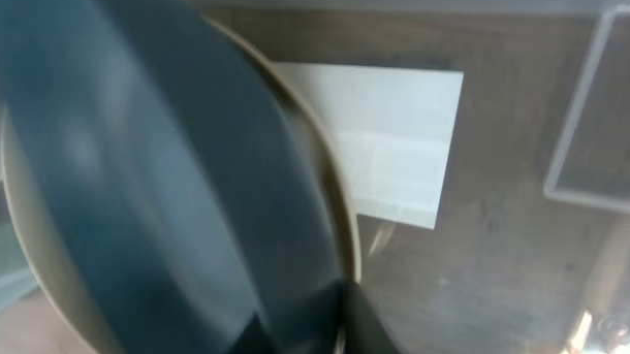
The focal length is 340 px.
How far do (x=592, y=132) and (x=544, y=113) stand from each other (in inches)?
0.74

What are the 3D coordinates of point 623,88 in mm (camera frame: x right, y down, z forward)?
(116, -33, 128)

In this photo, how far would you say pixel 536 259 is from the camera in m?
0.155

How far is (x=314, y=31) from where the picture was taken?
0.527ft

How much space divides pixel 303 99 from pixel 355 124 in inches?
1.17

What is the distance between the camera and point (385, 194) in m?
0.171

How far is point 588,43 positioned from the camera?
12.8cm

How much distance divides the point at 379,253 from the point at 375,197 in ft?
0.105

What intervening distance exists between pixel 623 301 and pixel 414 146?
112 mm

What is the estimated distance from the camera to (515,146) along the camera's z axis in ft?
0.477

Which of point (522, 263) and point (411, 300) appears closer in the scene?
point (522, 263)

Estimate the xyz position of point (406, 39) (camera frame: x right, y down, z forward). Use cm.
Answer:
(4.0, -6.0, 14.8)

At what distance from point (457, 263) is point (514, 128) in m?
0.070

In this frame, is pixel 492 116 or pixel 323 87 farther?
pixel 323 87

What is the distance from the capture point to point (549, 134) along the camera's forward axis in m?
0.140

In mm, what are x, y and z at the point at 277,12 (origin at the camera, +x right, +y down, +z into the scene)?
(-19, -81, 165)

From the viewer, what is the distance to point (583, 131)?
13.6 cm

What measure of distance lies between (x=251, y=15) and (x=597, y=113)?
15.8 cm

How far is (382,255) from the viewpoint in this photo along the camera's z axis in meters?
0.182

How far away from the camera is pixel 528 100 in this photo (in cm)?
13.9

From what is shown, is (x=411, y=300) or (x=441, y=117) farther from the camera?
(x=411, y=300)
